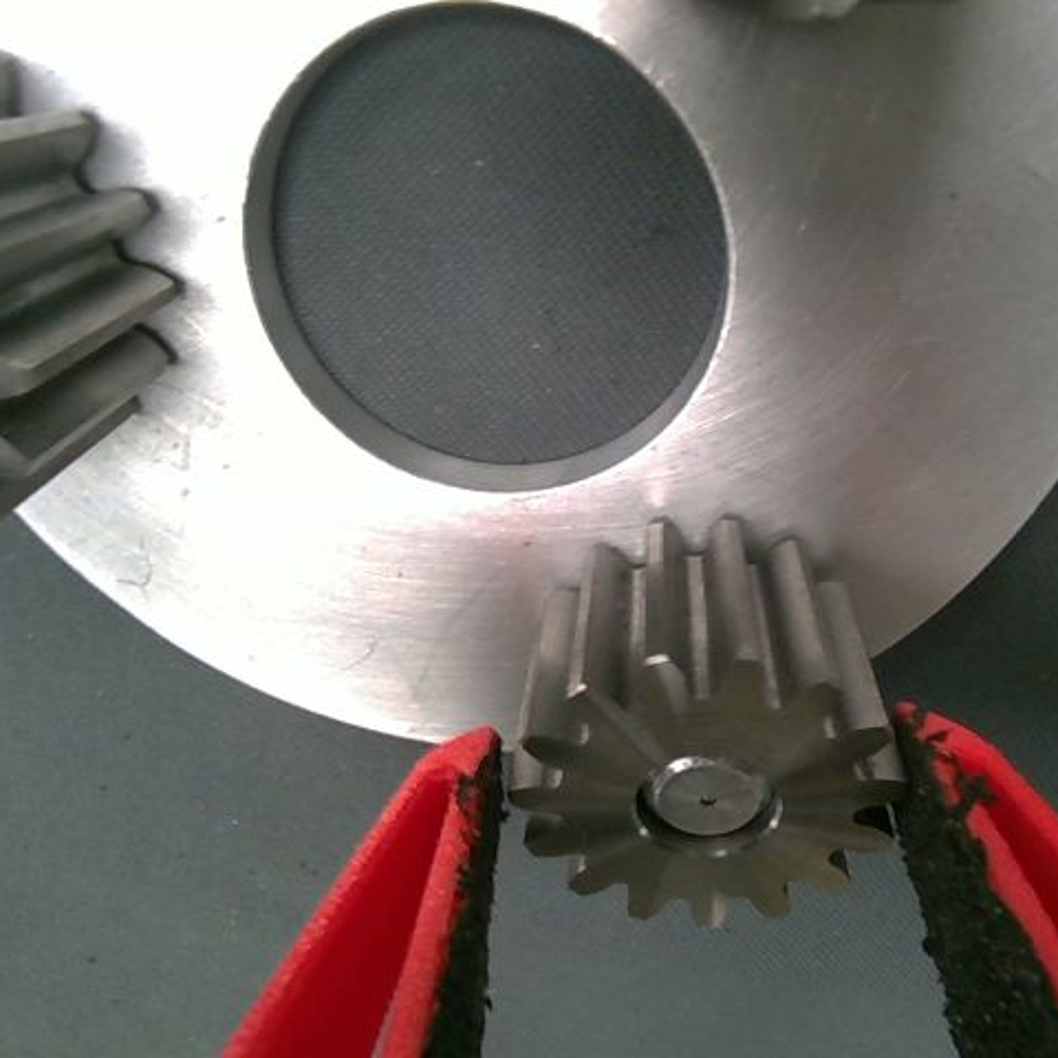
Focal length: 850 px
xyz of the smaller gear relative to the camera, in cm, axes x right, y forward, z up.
0.8, 8.3, -1.9
